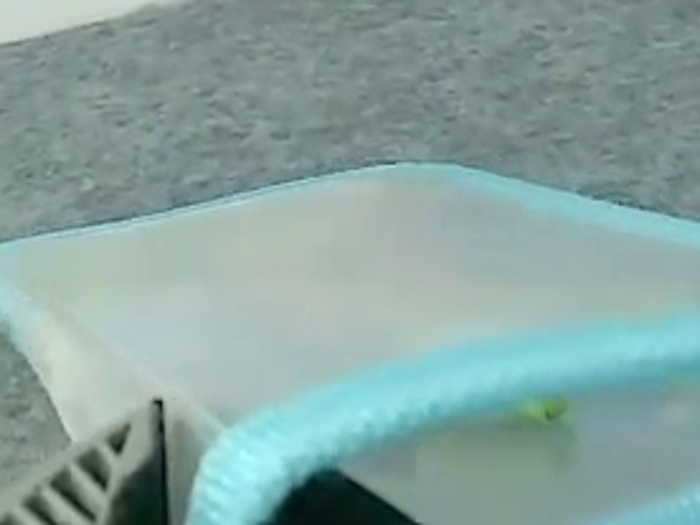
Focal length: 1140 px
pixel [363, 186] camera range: 29cm
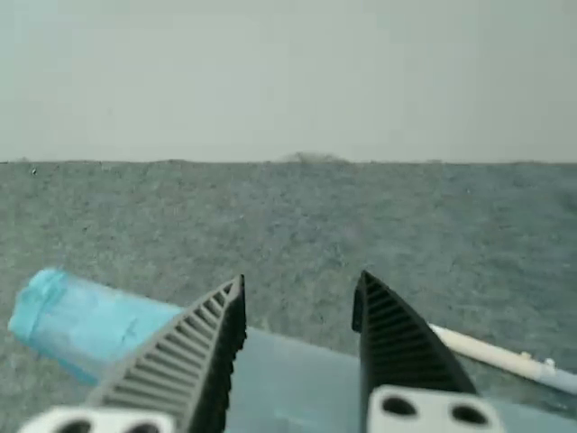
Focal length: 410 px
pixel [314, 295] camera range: 30cm
